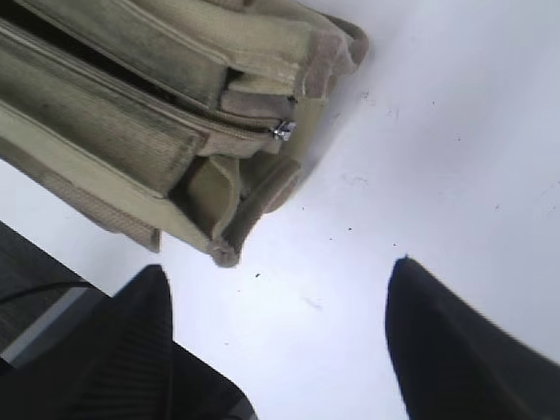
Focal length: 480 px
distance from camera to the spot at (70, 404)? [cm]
About 6.8 cm

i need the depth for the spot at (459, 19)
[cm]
About 32.4 cm

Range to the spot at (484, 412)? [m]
About 0.070 m

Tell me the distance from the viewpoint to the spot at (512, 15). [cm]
About 31.8 cm

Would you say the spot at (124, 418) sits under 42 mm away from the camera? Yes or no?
No

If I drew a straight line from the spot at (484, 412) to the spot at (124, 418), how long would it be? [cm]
About 6.2 cm

